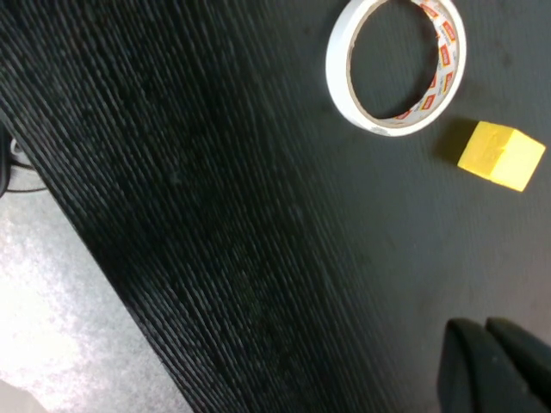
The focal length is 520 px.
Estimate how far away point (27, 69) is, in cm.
27.8
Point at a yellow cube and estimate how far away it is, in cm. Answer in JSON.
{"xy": [500, 154], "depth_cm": 38.9}
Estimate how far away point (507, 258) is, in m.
0.476
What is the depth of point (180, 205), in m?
0.335
